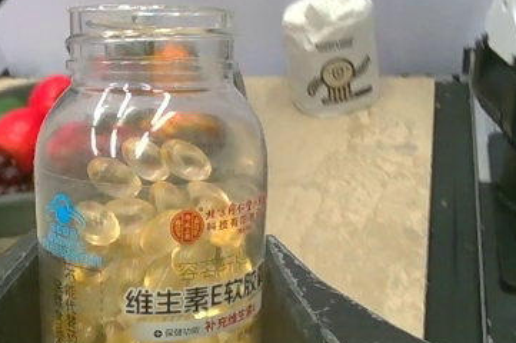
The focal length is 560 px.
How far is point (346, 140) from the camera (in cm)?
59.9
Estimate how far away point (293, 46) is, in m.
0.620
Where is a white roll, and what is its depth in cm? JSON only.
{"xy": [328, 26], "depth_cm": 58.7}
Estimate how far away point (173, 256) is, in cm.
10.3
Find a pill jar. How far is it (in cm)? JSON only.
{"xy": [150, 160], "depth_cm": 10.1}
